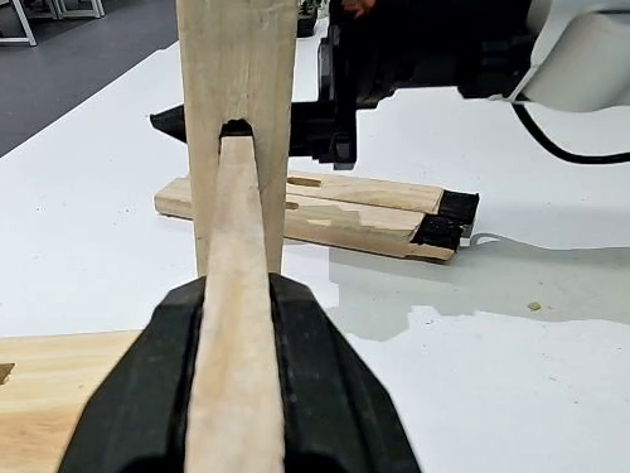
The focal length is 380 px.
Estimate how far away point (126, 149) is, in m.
0.466
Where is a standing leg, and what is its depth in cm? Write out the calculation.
Pixel: (234, 97)
Opposite edges: (187, 117), (289, 117)
Span in pixels = 289 - 187 = 102 px
Real span ≈ 3.5 cm
Depth = focal length · real span / span in pixels = 380 · 3.5 / 102 = 13.0 cm
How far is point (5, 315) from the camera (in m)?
0.273
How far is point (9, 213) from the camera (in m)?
0.377
